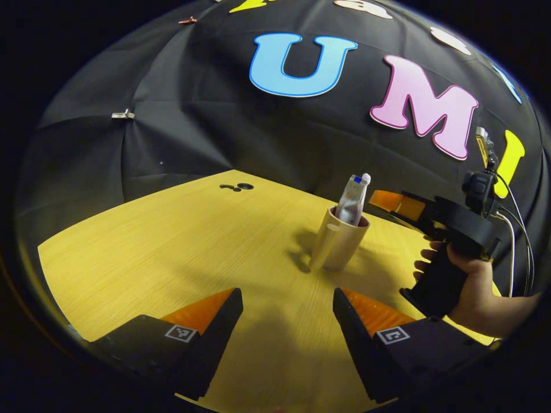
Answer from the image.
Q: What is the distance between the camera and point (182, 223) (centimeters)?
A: About 30.8cm.
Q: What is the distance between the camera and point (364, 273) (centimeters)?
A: About 28.1cm.
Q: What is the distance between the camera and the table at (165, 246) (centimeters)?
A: About 24.1cm.
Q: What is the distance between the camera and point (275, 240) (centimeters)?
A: About 33.0cm.
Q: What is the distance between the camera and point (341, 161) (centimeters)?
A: About 51.8cm.
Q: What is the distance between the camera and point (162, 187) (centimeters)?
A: About 60.8cm.
